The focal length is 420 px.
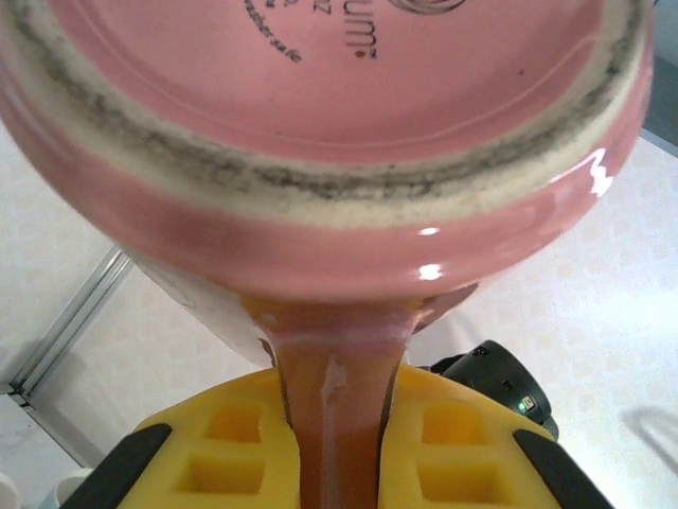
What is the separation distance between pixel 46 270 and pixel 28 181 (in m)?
0.172

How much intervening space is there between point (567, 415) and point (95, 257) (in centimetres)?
79.0

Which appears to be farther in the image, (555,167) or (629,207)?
(629,207)

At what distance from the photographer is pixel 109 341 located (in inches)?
28.35

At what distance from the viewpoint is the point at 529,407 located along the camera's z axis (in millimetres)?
236

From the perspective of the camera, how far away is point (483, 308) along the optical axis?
2.147ft

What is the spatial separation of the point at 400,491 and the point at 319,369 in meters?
0.018

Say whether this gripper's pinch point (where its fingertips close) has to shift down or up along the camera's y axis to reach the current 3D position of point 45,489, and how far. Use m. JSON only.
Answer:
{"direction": "down", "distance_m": 0.282}

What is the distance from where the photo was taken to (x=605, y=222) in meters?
0.648

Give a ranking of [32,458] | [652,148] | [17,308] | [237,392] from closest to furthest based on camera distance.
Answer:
1. [237,392]
2. [32,458]
3. [17,308]
4. [652,148]

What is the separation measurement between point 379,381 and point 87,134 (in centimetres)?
4.9

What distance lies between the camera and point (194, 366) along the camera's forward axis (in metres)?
0.693

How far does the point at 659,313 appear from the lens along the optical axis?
0.618 metres

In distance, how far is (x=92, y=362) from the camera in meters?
0.719

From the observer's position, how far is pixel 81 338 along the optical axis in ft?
2.388

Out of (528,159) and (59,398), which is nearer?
(528,159)

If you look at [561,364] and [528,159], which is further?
[561,364]

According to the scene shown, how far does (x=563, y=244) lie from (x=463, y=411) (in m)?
0.676

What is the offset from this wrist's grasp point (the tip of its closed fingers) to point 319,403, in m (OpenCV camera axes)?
(-0.004, -0.008, -0.035)

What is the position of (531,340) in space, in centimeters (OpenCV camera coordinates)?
(29.9, 13.6, 63.8)

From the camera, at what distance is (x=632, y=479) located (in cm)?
59.1

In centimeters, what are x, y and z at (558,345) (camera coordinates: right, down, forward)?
(33.9, 14.2, 63.1)

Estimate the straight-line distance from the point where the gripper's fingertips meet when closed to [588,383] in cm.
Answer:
66.5

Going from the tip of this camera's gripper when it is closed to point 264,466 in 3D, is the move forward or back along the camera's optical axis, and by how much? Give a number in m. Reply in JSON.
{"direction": "back", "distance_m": 0.039}

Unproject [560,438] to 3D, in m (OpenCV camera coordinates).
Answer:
(0.333, 0.277, 0.612)

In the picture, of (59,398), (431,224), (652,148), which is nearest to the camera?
(431,224)
